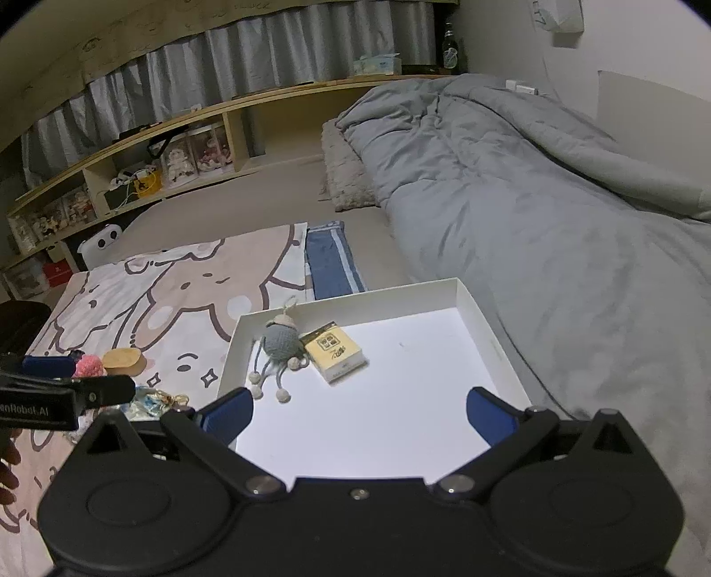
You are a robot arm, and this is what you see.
Find the distance between the shallow white box at x=393, y=417 and the camera. No need to be exact.

It's about 346 mm away.

How far should the jaws open to grab the yellow box at x=334, y=353? No need to be exact.

Close to 55 mm.

distance camera the grey crocheted doll
No need to be exact.

It's about 406 mm away.

